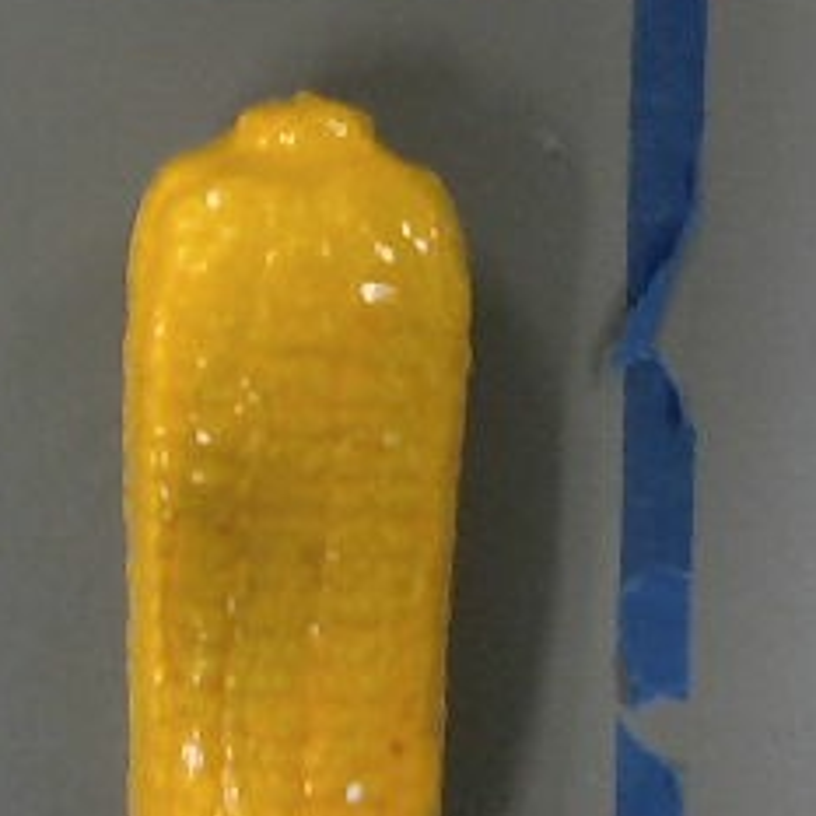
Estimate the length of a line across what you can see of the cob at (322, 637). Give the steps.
Real size ≈ 3.7 cm
Endpoints: (127, 637), (446, 637)
Size in pixels = 446 − 127 = 319 px
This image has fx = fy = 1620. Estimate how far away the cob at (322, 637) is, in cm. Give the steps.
Depth = focal length × real size / size in pixels = 1620 × 3.7 / 319 = 18.8 cm
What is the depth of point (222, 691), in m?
0.186
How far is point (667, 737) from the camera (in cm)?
22.3
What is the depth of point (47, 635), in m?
0.222
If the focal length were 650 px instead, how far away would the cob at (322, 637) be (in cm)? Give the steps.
Depth = focal length × real size / size in pixels = 650 × 3.7 / 319 = 7.5 cm
